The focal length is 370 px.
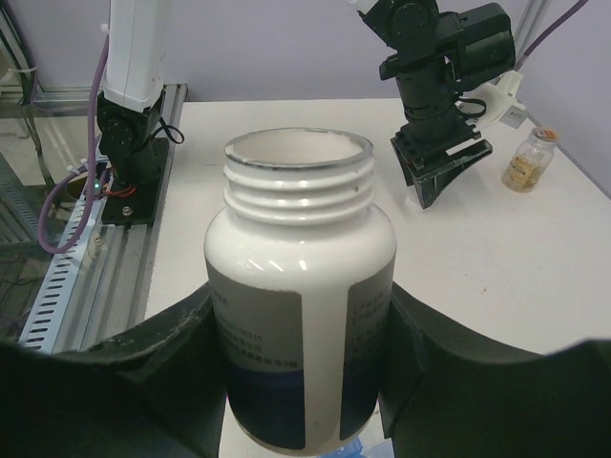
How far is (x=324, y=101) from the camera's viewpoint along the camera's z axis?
76.7cm

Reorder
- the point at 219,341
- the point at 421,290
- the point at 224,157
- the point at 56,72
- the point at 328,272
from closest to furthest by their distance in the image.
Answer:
the point at 328,272
the point at 219,341
the point at 421,290
the point at 224,157
the point at 56,72

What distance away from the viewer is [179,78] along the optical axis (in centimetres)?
78.6

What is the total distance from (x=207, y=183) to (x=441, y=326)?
0.531 m

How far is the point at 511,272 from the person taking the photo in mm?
482

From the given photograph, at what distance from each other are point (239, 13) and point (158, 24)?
375mm

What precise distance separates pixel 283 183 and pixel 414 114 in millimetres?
414

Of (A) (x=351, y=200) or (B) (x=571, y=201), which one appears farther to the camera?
(B) (x=571, y=201)

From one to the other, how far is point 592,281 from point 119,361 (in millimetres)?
583

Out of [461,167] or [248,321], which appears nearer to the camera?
[248,321]

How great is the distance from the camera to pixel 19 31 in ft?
2.248

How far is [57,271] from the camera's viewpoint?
453 millimetres

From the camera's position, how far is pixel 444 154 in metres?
0.470

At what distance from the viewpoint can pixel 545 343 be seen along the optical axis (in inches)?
16.32

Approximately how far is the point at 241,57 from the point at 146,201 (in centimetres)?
41.1

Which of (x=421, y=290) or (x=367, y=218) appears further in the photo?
(x=421, y=290)

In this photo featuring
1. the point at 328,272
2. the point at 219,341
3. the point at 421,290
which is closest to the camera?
the point at 328,272

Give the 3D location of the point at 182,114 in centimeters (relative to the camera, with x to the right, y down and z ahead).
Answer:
(-23.7, -22.3, 70.7)

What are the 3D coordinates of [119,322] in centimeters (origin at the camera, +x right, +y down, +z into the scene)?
(-20.8, 10.1, 41.0)

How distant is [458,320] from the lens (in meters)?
0.431

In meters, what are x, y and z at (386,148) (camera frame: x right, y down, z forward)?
(0.141, -0.149, 0.663)

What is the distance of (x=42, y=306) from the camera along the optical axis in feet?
1.378

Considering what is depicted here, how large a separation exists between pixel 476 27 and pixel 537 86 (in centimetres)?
53.0
